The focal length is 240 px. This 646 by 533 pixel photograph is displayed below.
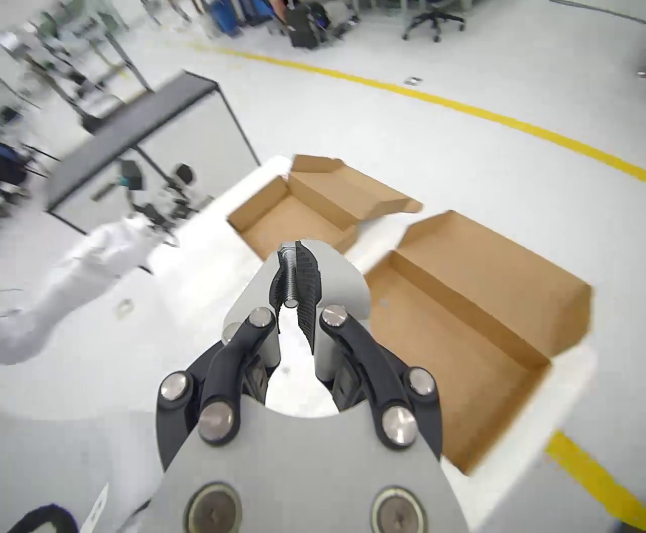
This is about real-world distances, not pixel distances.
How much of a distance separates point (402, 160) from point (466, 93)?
90.7cm

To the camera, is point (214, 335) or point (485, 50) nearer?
point (214, 335)

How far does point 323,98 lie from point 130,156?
2.14m

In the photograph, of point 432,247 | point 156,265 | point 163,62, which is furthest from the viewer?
point 163,62

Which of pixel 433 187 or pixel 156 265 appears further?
pixel 433 187

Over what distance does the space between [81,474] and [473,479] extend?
601 millimetres

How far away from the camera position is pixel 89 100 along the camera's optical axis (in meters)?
2.73

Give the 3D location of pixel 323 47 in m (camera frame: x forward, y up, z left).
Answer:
(2.951, 2.684, -0.161)

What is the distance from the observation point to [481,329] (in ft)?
1.41

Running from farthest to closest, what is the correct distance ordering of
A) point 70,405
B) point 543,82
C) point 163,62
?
point 163,62
point 543,82
point 70,405

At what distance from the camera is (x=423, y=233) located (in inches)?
22.09

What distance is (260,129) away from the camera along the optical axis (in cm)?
238.1

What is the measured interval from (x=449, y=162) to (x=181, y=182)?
1661mm

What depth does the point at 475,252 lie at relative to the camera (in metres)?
0.56

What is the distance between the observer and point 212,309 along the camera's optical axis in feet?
2.06

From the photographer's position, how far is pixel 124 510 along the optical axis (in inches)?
14.17

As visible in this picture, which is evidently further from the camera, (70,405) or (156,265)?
(70,405)

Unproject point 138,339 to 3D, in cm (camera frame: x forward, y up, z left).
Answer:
(145.6, -49.3, 105.0)

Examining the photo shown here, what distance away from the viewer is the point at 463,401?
0.40m

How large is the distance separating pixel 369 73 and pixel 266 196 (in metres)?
2.46

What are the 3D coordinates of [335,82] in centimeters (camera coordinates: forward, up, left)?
(244.2, 182.8, -25.8)

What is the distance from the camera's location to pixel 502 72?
6.154 feet

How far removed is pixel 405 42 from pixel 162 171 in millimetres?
3087
